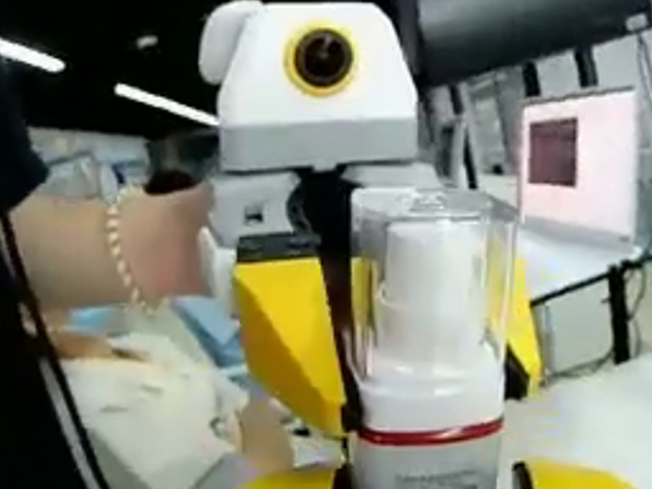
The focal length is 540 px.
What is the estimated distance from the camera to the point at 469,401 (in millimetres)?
87

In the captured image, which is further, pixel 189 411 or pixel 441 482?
pixel 189 411

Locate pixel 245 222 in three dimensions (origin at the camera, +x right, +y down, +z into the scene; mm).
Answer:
(-27, -7, 179)

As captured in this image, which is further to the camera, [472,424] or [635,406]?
[635,406]

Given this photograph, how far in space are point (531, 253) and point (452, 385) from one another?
784mm

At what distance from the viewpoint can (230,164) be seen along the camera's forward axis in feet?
0.64

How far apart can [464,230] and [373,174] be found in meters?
0.12

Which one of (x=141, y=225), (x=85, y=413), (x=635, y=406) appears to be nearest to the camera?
(x=141, y=225)

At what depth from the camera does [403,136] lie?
20.1cm

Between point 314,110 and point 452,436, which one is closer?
point 452,436

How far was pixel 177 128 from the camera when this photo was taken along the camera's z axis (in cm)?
510.3

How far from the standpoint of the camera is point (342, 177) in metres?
0.20

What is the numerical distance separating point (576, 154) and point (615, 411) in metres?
0.42

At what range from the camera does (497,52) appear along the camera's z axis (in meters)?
0.79

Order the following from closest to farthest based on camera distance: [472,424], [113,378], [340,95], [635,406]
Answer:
[472,424]
[340,95]
[635,406]
[113,378]

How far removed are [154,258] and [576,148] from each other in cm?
71.2

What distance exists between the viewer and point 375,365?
3.60 inches

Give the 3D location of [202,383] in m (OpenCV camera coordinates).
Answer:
(-0.210, 0.227, 0.862)

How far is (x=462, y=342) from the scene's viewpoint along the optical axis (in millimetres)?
88

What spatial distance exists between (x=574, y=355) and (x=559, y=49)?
1687mm

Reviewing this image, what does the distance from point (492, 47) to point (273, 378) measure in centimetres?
81.6

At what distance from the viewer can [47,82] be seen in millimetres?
4582

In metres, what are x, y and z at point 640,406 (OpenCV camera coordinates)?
(0.357, 0.195, 0.531)
